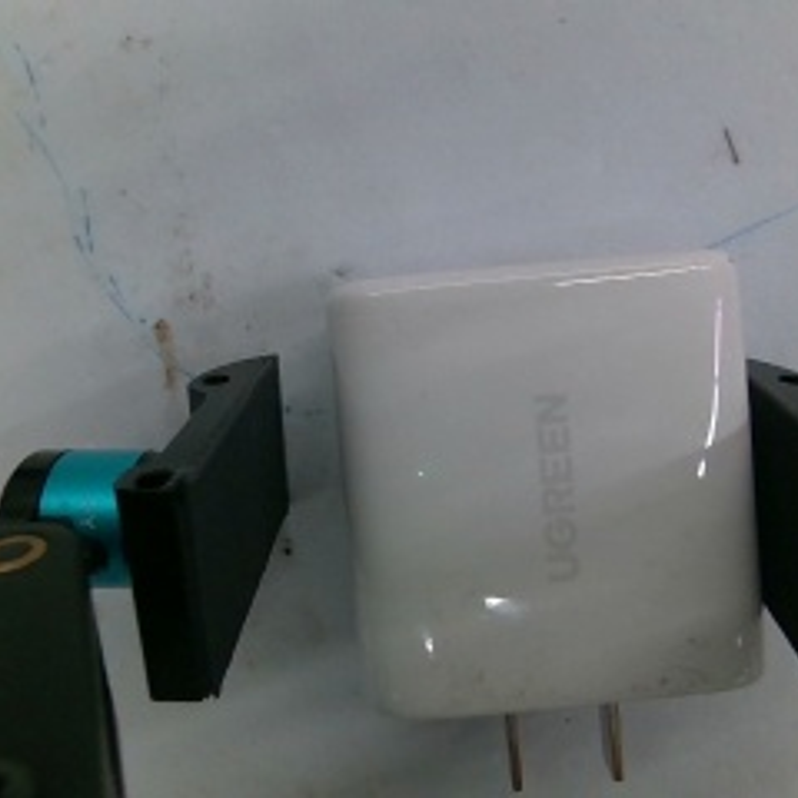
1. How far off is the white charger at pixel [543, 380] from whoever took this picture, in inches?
Depth: 3.1 inches.
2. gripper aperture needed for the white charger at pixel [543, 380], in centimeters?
Probably around 4.2 centimeters.
